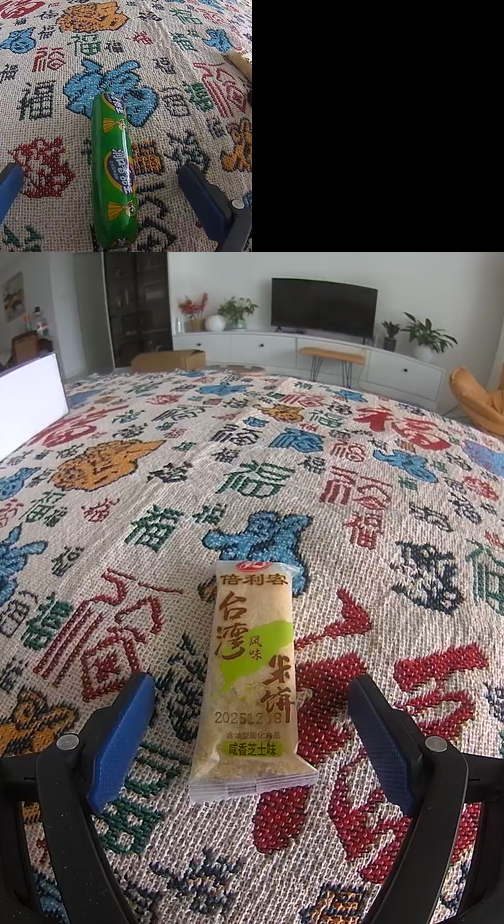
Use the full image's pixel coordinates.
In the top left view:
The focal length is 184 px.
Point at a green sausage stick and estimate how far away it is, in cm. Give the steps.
Pixel: (112, 160)
Edges: (91, 172), (133, 170)
Size in the image = sqrt((133 - 91)**2 + (172 - 170)**2) = 42 px
Physical size ~ 2.2 cm
Distance = focal length * physical size / size in the image = 184 * 2.2 / 42 = 9.6 cm
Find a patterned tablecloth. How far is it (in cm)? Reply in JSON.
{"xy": [97, 26], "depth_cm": 20.5}
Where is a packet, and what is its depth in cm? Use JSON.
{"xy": [247, 64], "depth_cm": 15.6}
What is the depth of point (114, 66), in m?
0.163
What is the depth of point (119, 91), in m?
0.148
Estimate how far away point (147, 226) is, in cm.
9.1
